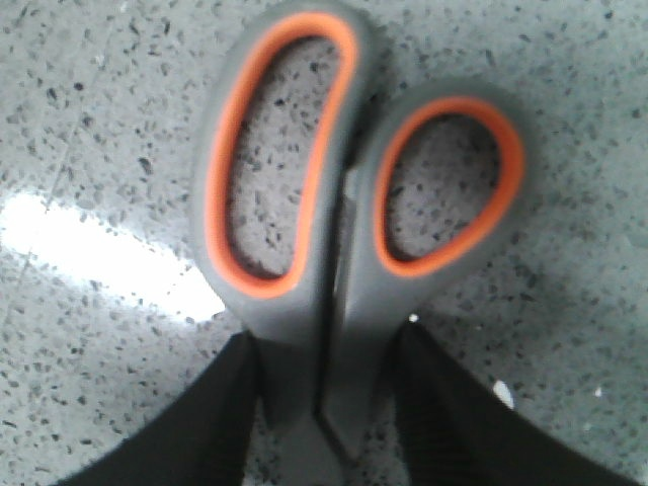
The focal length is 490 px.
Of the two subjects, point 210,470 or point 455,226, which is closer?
point 210,470

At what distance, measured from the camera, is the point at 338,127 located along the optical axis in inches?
4.43

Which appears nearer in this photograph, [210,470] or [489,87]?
[210,470]

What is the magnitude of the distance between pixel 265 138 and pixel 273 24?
2.6 centimetres

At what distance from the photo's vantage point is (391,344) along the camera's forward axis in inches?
4.66

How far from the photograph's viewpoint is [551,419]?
129 mm

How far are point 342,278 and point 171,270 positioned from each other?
0.044 metres

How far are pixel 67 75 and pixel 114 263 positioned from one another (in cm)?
4.7

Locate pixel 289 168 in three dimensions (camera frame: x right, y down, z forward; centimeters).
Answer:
(-1.0, -1.6, 12.3)

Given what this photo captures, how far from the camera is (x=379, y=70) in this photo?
12.2cm

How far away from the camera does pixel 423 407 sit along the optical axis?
0.100 m

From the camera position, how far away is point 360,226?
0.371ft

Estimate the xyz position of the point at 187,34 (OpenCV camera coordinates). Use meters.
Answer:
(-0.034, -0.048, 0.122)

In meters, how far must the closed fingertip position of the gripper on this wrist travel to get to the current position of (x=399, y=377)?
0.017

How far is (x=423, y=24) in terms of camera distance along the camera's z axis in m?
0.122

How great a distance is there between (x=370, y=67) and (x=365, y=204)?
0.103ft

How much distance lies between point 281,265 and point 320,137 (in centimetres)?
3.3

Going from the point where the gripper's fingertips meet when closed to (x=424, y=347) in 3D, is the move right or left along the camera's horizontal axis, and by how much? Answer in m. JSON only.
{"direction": "right", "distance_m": 0.019}

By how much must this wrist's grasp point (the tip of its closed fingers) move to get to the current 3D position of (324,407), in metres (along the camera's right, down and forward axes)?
(-0.001, 0.010, 0.001)

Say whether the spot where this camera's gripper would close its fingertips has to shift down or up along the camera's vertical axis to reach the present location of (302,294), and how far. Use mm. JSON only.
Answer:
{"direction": "up", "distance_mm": 18}

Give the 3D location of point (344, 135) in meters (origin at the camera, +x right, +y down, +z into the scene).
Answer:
(0.004, -0.022, 0.113)

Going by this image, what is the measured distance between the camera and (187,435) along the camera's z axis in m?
0.074

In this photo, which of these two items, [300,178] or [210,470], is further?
[300,178]

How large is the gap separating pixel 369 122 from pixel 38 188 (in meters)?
0.083

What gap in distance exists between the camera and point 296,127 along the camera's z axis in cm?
12.2
